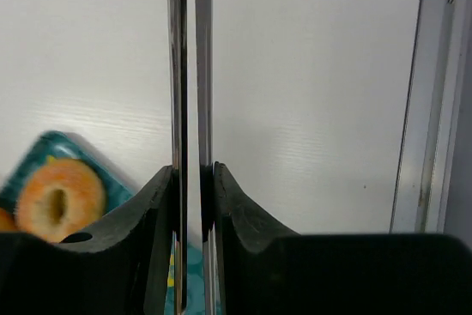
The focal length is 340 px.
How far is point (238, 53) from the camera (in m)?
0.351
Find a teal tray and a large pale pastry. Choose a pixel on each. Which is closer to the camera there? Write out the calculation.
Teal tray: pixel (53, 145), depth ~ 37.3 cm
Large pale pastry: pixel (63, 197), depth ~ 33.5 cm
Compare the depths: 33.5 < 37.3
Closer: large pale pastry
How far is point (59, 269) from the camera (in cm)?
4.4
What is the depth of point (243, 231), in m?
0.075
